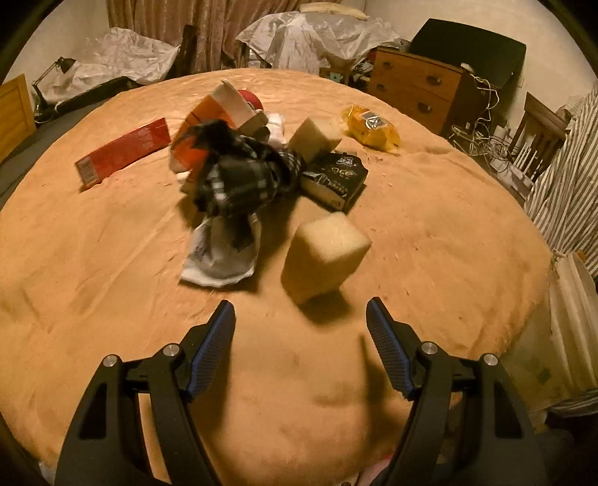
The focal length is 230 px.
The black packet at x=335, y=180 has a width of 5.1 centimeters.
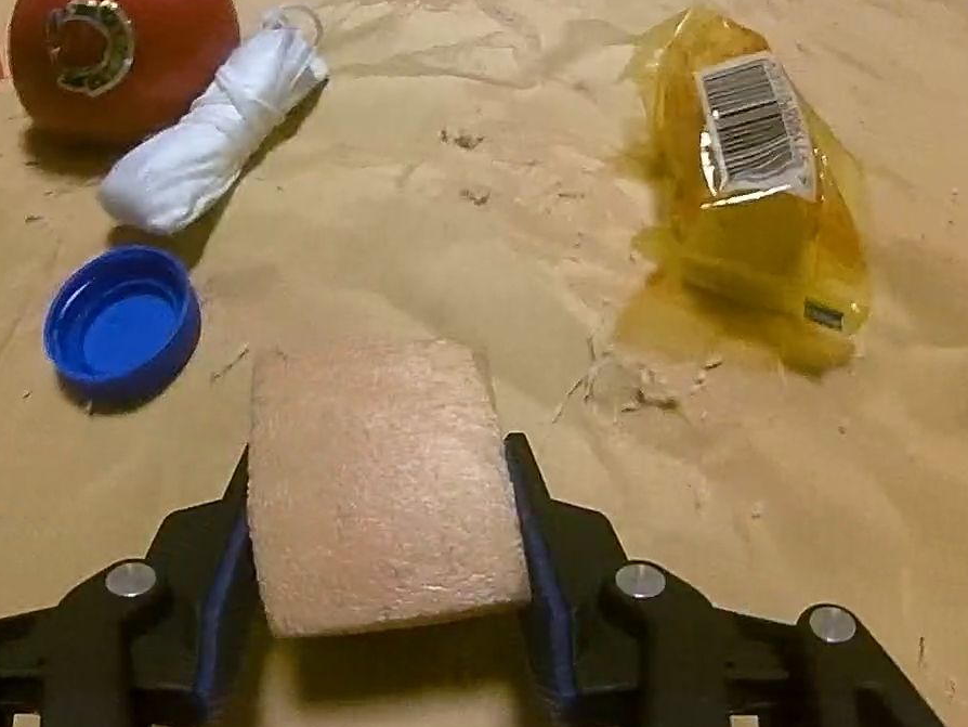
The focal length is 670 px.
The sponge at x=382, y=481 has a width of 3.7 centimeters.
